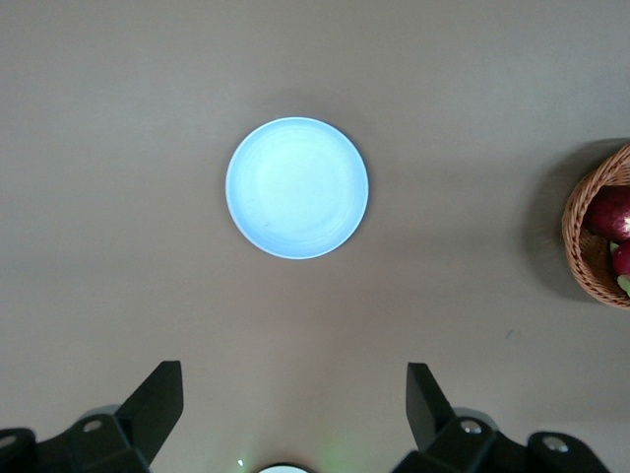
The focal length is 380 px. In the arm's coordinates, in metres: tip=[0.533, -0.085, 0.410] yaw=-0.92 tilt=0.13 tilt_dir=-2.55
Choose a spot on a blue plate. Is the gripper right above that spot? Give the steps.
Blue plate: at (296, 181)
Where the gripper would land: (313, 221)
Offset right in the image: about -0.022 m
Offset up in the image: about 0.059 m
Image right, in the arm's axes = (cos(yaw), sin(yaw)) = (cos(-0.92), sin(-0.92)) = (0.606, -0.796)
Image up, in the arm's axes = (-sin(yaw), cos(yaw)) = (0.796, 0.606)
Move = offset right * image right + offset up * image up = -0.022 * (0.606, -0.796) + 0.059 * (0.796, 0.606) = (0.034, 0.053) m
Goal = tip + move = (0.533, -0.085) + (0.034, 0.053) = (0.567, -0.032) m
Length of the move = sqrt(0.034^2 + 0.053^2) = 0.063 m
Lined up (within 0.02 m)? 0.063 >= 0.02, so no
